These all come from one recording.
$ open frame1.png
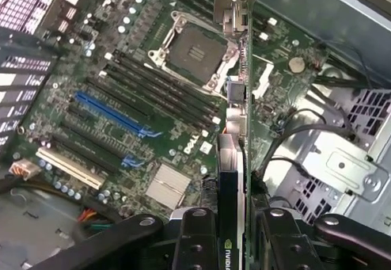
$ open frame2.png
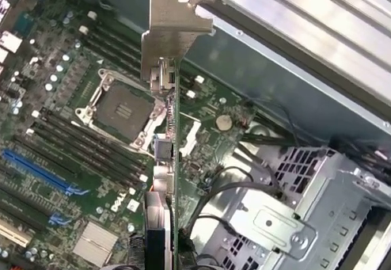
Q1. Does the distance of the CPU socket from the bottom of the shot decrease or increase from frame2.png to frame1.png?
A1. increase

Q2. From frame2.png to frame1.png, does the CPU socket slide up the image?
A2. yes

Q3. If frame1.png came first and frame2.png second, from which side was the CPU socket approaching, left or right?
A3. right

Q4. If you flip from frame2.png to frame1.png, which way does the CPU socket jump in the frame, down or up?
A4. up

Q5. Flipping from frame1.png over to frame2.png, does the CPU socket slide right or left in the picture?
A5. left

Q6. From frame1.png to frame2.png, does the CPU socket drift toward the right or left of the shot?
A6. left

